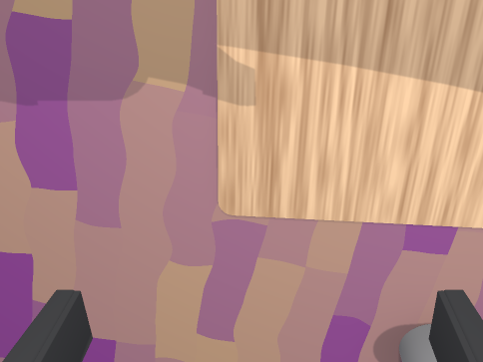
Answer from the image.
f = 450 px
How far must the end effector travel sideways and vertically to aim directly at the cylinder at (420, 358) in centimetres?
Aiming the tool tip at the cylinder at (420, 358) without moving forward requires 9 centimetres right and 14 centimetres down.

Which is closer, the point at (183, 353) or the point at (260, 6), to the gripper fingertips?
In the comparison of the point at (183, 353) and the point at (260, 6), the gripper's nearest is the point at (260, 6).

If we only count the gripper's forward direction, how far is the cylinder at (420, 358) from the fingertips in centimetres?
The along-axis distance from the fingertips to the cylinder at (420, 358) works out to 11 centimetres.

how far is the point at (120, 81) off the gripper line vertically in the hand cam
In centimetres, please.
Relative to where the jaws point in the wrist view, the point at (120, 81) is 2 centimetres up.

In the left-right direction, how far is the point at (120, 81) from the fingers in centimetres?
I need to move sideways to line up with the point at (120, 81), and the move is 7 centimetres left.

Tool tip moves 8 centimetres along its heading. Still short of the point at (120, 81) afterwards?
yep

